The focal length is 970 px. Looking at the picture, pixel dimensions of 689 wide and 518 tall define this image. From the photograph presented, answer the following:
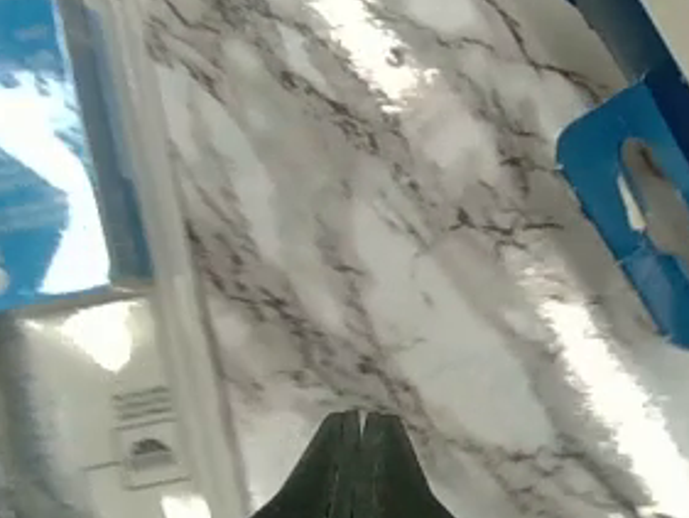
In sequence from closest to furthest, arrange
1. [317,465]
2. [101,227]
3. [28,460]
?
[317,465] → [101,227] → [28,460]

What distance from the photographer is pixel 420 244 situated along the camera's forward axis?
239mm

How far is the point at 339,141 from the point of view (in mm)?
239

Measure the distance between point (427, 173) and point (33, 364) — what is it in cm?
11.1

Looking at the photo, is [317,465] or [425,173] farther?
[425,173]

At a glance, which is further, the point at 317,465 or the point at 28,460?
the point at 28,460

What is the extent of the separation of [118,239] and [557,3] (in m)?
0.119

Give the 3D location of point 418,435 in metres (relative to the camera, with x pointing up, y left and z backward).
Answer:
(-0.045, -0.019, -0.241)

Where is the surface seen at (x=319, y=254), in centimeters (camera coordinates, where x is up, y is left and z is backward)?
(0.1, 0.6, -24.1)

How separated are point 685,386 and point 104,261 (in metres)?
0.143

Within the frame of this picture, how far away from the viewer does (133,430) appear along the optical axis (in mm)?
246

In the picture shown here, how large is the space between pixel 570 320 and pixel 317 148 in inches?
2.97

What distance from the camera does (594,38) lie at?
23.3 cm

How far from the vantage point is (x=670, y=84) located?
0.172 meters

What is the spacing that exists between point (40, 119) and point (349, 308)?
8.4 cm

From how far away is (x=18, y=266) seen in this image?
8.79 inches

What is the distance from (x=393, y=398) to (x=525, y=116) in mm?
77

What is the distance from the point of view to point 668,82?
0.564ft

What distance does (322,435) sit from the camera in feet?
0.433

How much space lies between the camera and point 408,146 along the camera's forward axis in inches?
9.37

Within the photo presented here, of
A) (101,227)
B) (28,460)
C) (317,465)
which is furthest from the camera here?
(28,460)

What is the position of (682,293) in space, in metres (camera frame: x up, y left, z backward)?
(-0.007, -0.065, -0.181)

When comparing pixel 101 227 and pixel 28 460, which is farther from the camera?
pixel 28 460
